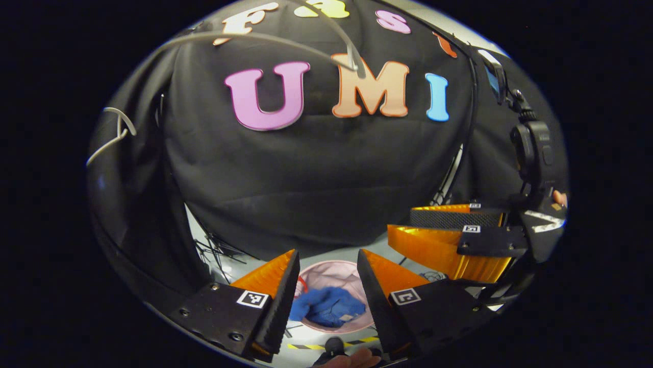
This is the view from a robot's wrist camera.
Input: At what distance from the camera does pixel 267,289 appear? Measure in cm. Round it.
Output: Around 8 centimeters.
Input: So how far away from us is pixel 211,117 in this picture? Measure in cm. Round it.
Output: Around 43 centimeters.
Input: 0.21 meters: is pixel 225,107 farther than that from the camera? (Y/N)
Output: Y.
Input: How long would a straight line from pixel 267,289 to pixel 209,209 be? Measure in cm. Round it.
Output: Around 72 centimeters.
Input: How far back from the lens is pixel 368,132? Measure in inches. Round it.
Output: Around 22 inches.
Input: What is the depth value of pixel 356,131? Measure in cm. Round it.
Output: Around 56 centimeters.
